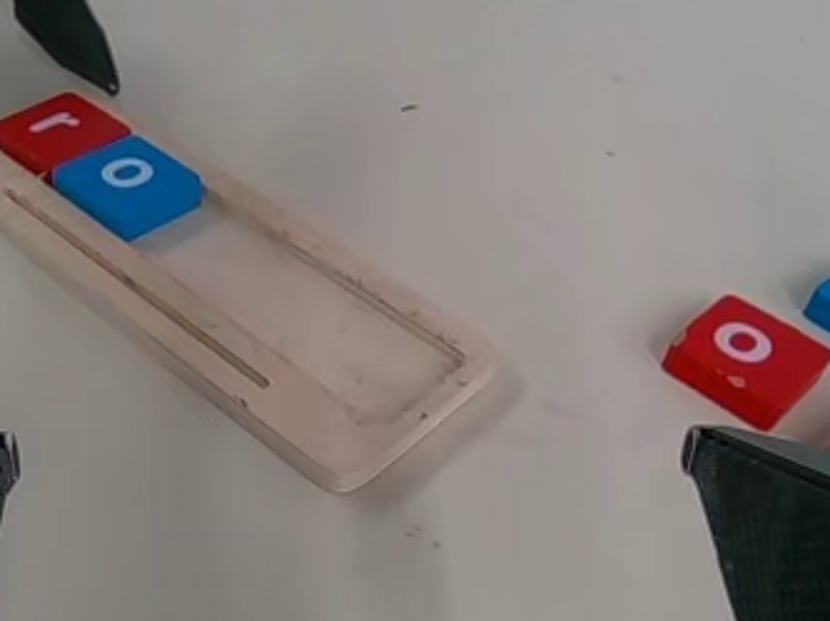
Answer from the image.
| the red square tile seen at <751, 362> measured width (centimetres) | 3.4 |
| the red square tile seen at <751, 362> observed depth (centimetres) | 25.2 |
